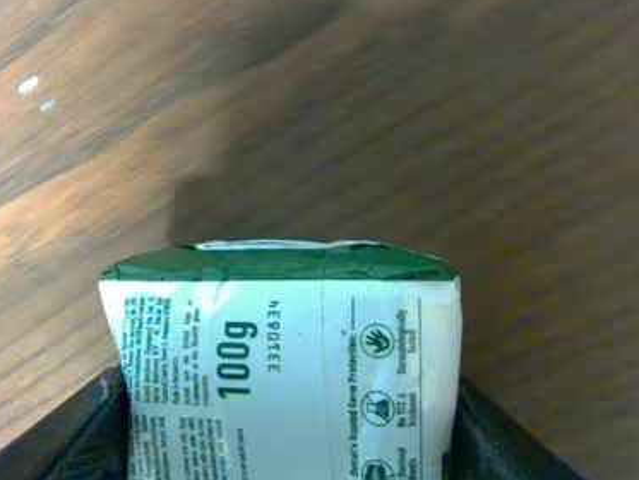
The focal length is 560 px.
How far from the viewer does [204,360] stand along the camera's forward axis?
75mm

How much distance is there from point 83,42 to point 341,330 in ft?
0.28

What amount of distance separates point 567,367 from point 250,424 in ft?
0.18

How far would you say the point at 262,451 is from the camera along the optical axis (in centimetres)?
7.5

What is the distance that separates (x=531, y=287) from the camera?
96 mm

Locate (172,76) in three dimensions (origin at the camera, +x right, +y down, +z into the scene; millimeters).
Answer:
(-30, -33, 109)

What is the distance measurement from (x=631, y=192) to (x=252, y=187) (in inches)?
2.53

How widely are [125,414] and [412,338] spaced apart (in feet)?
0.14

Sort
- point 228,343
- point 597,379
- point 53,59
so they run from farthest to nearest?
point 53,59
point 597,379
point 228,343

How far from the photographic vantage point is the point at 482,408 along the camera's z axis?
0.08 meters

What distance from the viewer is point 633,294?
0.303ft

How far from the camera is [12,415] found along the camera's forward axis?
0.13 m

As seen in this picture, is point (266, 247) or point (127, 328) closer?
point (127, 328)

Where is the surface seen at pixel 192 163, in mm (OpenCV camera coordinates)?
(-26, -15, 110)

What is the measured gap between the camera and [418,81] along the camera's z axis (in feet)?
0.32

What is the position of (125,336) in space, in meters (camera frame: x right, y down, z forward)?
(-0.028, 0.014, 0.078)

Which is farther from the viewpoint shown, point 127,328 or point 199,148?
point 199,148

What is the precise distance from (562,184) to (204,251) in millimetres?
62

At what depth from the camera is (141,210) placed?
0.373ft

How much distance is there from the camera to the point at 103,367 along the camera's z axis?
119mm

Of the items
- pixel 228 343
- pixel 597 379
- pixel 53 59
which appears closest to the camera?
pixel 228 343

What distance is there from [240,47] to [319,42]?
0.02m

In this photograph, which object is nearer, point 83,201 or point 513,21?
point 513,21
